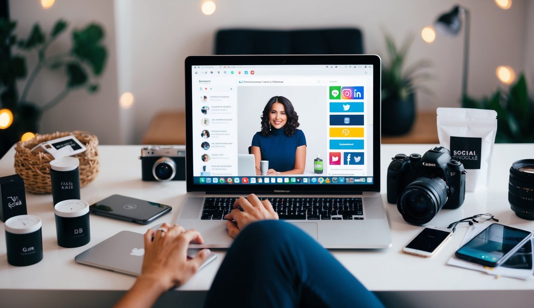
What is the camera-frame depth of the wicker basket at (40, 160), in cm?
131.2
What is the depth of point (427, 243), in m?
1.059
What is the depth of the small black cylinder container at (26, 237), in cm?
97.9
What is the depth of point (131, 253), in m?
1.018
